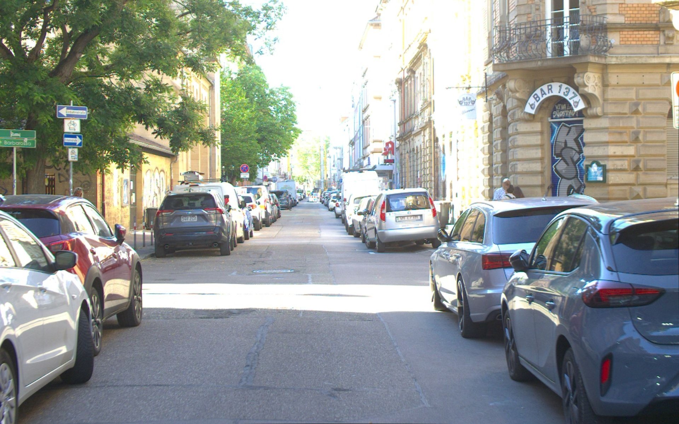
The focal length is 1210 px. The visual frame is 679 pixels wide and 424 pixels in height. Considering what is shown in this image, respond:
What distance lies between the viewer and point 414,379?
32.5 ft

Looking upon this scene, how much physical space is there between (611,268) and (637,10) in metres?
23.4

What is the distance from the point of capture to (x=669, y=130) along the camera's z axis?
29419mm

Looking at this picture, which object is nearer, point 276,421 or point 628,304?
point 628,304

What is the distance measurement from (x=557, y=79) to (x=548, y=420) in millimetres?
23929

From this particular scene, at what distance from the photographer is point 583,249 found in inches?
307

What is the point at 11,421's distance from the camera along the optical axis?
6.95 metres

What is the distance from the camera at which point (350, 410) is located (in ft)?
27.9

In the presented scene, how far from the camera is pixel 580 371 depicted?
7048mm

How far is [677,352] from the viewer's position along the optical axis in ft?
22.2

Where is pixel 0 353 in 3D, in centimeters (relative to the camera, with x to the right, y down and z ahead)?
(-188, 81, 677)

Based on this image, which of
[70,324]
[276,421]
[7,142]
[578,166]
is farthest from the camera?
[578,166]

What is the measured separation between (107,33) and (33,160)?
4.56m

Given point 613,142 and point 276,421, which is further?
point 613,142

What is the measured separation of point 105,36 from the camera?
3014cm

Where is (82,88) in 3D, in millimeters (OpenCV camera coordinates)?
(-6498, -3028, 30857)

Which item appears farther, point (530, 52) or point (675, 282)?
point (530, 52)

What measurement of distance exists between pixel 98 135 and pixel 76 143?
87cm

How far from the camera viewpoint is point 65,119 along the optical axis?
3032 centimetres

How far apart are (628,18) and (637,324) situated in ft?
77.9

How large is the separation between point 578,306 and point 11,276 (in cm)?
347

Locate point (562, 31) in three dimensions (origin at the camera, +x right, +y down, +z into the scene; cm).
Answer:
(571, -444, 3079)

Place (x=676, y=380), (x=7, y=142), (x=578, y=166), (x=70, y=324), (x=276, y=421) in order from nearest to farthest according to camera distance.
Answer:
(x=676, y=380) < (x=276, y=421) < (x=70, y=324) < (x=7, y=142) < (x=578, y=166)
